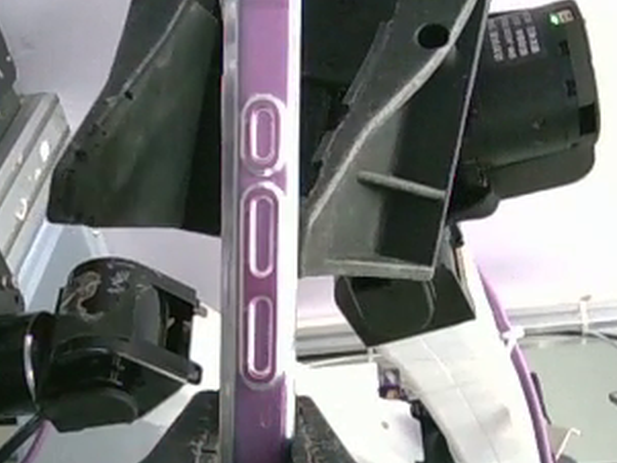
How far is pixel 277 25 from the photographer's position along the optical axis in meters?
0.118

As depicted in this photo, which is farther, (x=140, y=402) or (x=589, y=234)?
(x=589, y=234)

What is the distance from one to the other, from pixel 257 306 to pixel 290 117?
2.7cm

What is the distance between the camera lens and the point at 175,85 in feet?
0.735

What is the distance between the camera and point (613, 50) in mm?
649

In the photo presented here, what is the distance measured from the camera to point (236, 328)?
0.114m

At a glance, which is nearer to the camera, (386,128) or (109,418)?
(386,128)

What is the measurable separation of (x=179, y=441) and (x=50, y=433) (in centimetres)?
53.2

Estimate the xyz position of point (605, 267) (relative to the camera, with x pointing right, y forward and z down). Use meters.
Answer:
(0.285, 0.787, 0.036)

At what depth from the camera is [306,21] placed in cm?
24.3

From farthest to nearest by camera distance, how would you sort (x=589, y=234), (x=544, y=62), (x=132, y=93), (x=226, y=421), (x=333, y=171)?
(x=589, y=234), (x=544, y=62), (x=132, y=93), (x=333, y=171), (x=226, y=421)

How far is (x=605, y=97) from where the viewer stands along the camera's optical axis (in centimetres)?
67.3

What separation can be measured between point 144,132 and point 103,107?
1.6 cm

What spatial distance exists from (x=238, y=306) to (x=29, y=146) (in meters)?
0.570

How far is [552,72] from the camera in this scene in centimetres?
30.1

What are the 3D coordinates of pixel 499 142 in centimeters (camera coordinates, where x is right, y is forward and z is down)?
(7.1, 31.0, -3.3)

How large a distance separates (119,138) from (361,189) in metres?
0.060

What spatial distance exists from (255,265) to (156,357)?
327 millimetres

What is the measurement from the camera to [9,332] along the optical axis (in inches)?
17.68

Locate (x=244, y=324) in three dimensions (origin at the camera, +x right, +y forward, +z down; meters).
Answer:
(-0.009, 0.114, 0.013)

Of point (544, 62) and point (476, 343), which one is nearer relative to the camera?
point (544, 62)

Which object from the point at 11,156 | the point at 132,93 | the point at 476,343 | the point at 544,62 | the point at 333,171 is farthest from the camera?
the point at 11,156

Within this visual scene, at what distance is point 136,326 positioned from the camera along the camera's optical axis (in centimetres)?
42.6
